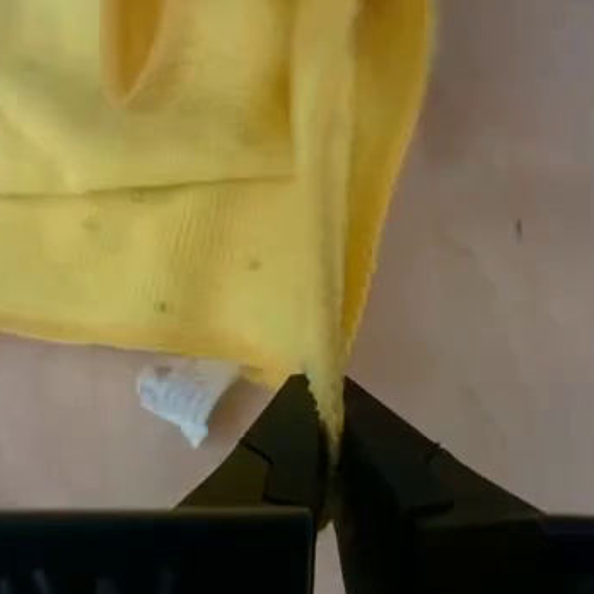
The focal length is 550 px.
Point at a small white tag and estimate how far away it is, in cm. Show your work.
Position in the image: (186, 393)
Edges: (144, 368), (214, 406)
Size in the image = √((214 − 144)² + (406 − 368)²) = 80 px
True size ≈ 2.2 cm
Depth = focal length × true size / size in the image = 550 × 2.2 / 80 = 15.1 cm
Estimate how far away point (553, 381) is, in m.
0.132
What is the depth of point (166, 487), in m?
0.147
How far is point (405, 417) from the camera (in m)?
0.137
